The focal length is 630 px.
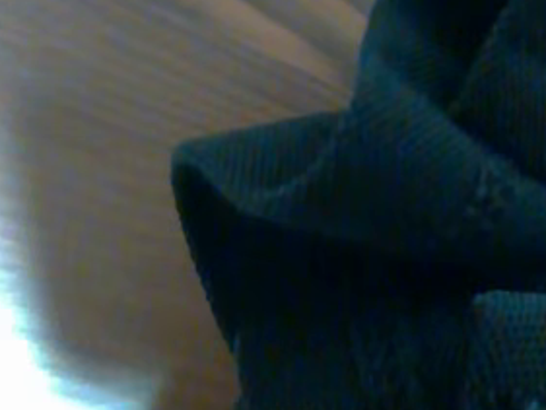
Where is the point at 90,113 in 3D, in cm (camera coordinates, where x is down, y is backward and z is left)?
(-1.7, -13.3, 3.4)

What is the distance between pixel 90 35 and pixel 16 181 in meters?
0.03

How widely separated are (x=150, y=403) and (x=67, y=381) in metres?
0.02

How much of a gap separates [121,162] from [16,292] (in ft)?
0.10

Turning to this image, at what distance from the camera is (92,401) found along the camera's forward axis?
0.449 ft

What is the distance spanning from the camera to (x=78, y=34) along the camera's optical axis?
0.433 ft

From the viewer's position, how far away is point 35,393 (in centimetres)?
13.5

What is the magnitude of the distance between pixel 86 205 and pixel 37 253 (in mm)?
13

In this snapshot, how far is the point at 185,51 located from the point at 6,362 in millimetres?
71

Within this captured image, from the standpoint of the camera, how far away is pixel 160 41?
0.442ft

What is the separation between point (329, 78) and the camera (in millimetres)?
141

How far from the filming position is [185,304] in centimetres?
13.9

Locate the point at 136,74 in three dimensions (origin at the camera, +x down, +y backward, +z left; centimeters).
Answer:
(-2.5, -13.4, 2.6)

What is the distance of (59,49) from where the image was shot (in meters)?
0.13

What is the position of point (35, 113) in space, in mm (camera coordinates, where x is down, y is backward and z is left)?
(-17, -132, 43)

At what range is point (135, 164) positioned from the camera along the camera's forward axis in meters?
0.14

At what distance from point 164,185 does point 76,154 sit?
0.02 m

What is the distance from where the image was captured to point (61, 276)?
134 millimetres
